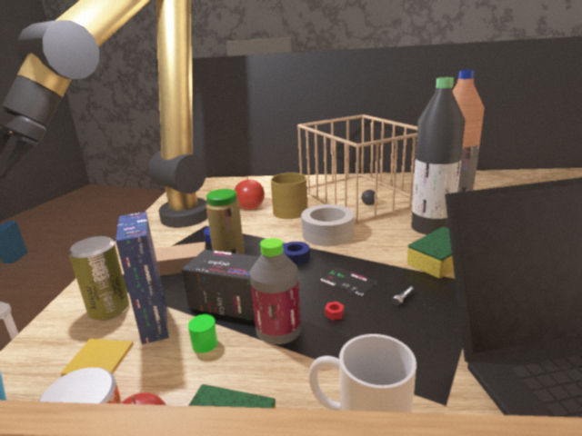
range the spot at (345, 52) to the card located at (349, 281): 704 millimetres.
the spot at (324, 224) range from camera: 838 millimetres.
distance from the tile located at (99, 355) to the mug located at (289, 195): 528 millimetres.
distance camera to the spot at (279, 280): 551 millimetres.
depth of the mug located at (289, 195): 967 millimetres.
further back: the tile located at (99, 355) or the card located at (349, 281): The card.
